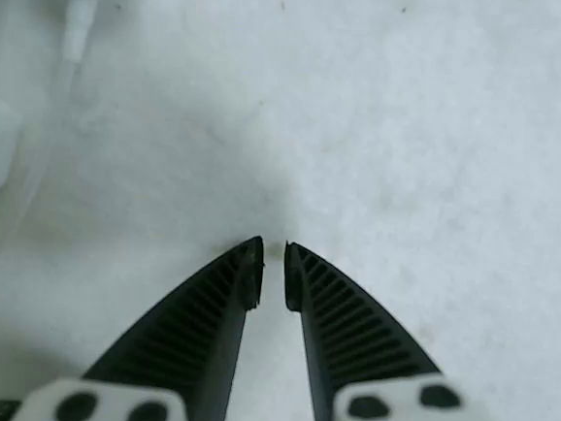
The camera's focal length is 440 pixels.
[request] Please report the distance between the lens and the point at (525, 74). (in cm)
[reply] 13.0cm
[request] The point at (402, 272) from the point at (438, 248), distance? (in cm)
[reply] 1.5cm
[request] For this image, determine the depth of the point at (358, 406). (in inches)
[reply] 2.9in
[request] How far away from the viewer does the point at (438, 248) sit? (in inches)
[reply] 5.9in
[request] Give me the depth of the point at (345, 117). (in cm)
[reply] 13.3cm
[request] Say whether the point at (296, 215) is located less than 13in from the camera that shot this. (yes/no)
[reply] Yes
